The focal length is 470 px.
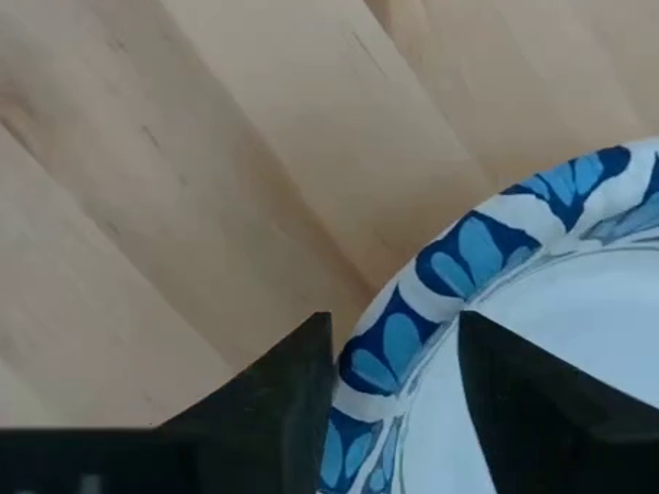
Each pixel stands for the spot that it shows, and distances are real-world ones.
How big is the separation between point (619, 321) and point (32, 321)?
167 mm

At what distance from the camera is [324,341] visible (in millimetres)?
90

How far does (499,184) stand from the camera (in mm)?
132

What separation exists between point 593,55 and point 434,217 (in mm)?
63

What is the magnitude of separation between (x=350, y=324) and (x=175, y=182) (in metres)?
0.062

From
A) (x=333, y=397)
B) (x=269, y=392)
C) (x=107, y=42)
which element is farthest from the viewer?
(x=107, y=42)

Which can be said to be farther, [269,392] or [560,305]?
[560,305]

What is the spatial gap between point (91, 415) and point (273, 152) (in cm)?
9.1

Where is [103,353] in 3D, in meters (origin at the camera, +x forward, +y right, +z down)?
(0.135, -0.063, 0.030)

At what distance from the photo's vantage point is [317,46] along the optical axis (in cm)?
12.3

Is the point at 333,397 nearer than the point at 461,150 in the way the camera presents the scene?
Yes

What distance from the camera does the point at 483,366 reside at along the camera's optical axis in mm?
88

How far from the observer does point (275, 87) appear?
0.406 feet

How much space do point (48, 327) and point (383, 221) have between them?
9.6 centimetres

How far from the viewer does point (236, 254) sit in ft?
0.431

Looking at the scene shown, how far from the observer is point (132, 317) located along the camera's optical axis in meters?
0.133

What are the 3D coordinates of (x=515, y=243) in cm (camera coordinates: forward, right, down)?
(9.1, 3.7, -0.1)

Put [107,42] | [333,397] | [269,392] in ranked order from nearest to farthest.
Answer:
[269,392]
[333,397]
[107,42]

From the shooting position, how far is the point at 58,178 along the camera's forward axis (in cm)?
12.5

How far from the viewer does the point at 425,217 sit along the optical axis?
13.3 cm

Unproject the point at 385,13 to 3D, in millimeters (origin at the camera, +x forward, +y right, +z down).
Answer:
(122, 15, -61)

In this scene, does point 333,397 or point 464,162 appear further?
point 464,162

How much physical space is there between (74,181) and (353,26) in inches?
3.26
